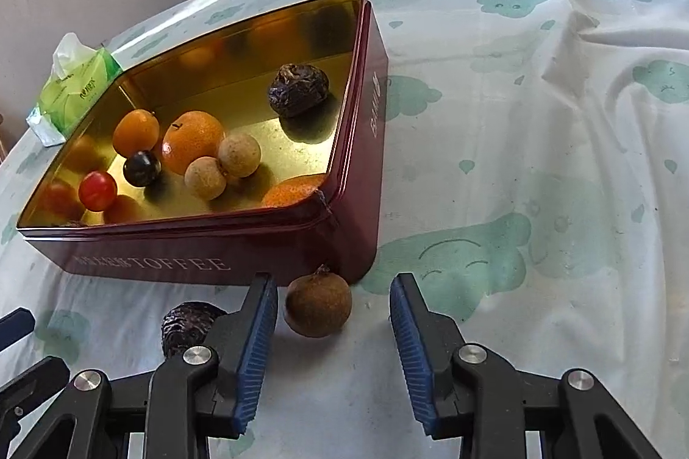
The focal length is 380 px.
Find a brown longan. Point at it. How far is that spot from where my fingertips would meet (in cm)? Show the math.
Where the fingertips would meet: at (335, 291), depth ≈ 12.9 cm
Brown longan: at (319, 302), depth ≈ 11.5 cm
Ahead = object depth − fingertip depth = 11.5 − 12.9 = -1.4 cm
Right of the fingertips ≈ -0.5 cm
Down from the fingertips ≈ 0.0 cm
Total distance = √(ahead² + right² + down²) = √((-1.4)² + (-0.5)² + 0.0²) = 1.5 cm
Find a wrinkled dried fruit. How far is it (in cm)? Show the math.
Pixel: (301, 91)
Opposite edges: (269, 102), (325, 73)
Size in the image = √((325 − 269)² + (102 − 73)²) = 63 px
Actual size ≈ 3.8 cm
Distance from the camera = focal length × actual size / size in the image = 380 × 3.8 / 63 = 22.9 cm
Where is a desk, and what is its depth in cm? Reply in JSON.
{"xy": [609, 164], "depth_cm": 12.9}
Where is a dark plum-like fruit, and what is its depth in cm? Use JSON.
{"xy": [142, 168], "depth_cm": 22.9}
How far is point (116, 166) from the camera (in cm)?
27.8
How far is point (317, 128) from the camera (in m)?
0.22
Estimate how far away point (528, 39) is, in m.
0.20
